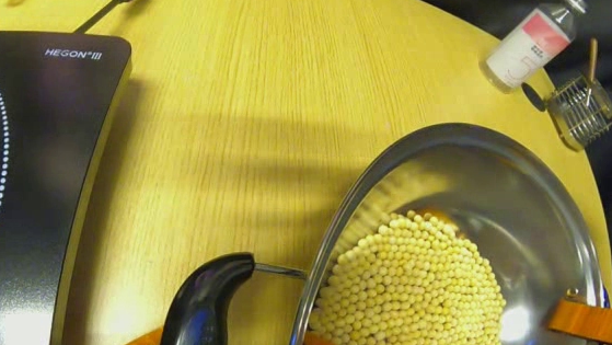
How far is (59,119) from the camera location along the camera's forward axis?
5.27 inches

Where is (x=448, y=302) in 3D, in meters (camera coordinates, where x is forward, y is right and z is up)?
(0.212, 0.102, -0.097)

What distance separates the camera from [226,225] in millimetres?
195

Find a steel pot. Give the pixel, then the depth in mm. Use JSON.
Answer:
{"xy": [518, 205], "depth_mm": 226}

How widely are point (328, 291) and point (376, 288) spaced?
33 millimetres

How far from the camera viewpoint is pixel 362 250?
8.16 inches

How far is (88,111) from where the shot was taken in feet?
0.469

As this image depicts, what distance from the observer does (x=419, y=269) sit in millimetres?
216

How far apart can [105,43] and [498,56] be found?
44.8 cm

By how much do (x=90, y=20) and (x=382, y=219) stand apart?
25.3cm

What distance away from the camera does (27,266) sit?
102 millimetres

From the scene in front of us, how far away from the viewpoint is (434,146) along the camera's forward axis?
7.12 inches

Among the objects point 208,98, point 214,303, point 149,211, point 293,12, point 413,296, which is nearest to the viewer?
point 214,303

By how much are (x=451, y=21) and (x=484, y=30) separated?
0.096 meters

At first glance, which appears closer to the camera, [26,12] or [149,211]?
[149,211]

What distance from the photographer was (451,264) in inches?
8.98

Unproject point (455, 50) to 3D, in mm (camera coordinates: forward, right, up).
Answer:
(417, 209, 183)

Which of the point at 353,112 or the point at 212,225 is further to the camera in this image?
the point at 353,112
